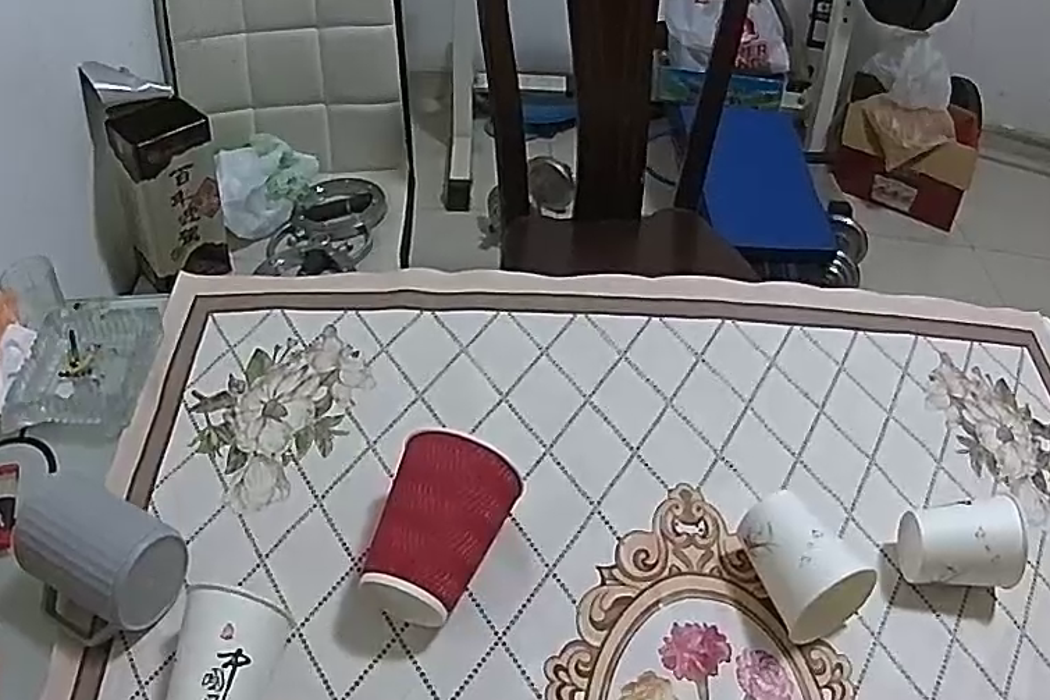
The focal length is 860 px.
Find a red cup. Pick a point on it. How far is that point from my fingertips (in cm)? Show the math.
Where the fingertips would meet: pixel (401, 691), depth ≈ 13.1 cm
Red cup: pixel (455, 490), depth ≈ 55.1 cm
Ahead = object depth − fingertip depth = 55.1 − 13.1 = 42.0 cm
Right of the fingertips ≈ 3.4 cm
Down from the fingertips ≈ -2.1 cm
Total distance = √(ahead² + right² + down²) = √(42.0² + 3.4² + (-2.1)²) = 42.2 cm
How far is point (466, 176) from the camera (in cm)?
212.5
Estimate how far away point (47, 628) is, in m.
0.592
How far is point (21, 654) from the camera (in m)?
0.578
